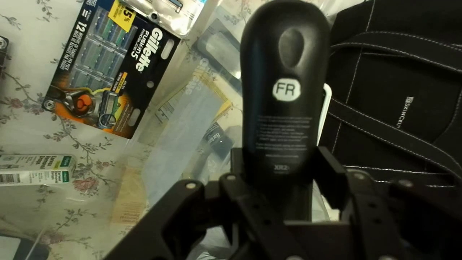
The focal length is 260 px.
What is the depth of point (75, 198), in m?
0.47
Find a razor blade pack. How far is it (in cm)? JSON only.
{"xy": [108, 68], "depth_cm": 38.7}
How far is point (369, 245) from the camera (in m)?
0.08
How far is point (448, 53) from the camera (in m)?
0.38
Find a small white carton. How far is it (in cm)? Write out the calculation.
Location: (36, 169)
Edges: (37, 154), (37, 185)
Apparent span = 185 - 154 = 31 px
True span: about 5.0 cm
Distance = focal length * true span / apparent span = 260 * 5.0 / 31 = 41.9 cm
